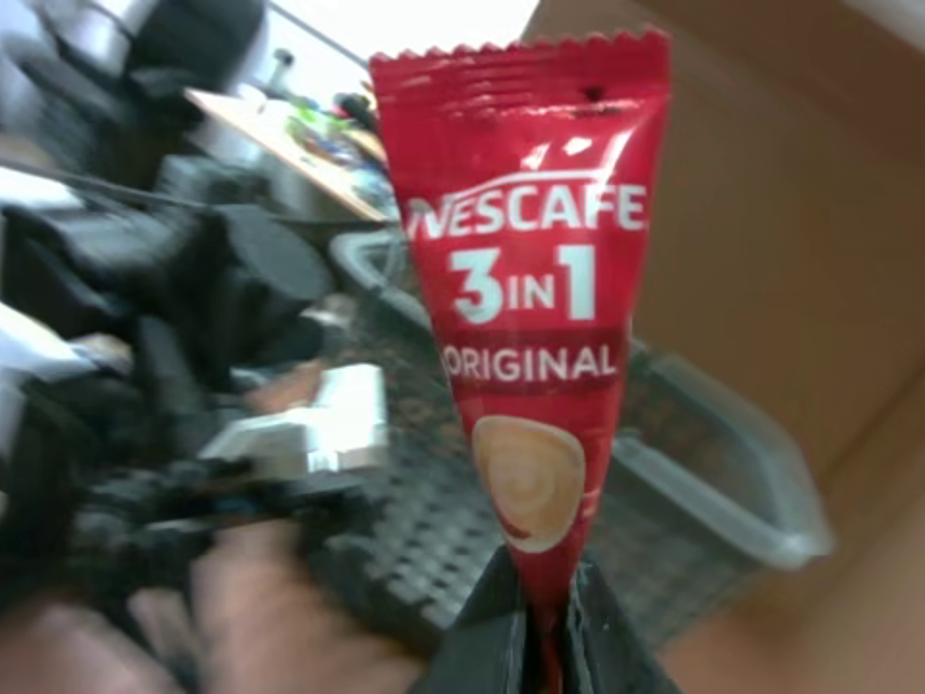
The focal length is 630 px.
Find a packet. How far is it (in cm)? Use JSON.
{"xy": [521, 124], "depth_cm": 7.0}
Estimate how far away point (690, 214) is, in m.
0.837
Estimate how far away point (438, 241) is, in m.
0.071
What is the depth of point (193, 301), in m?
0.330
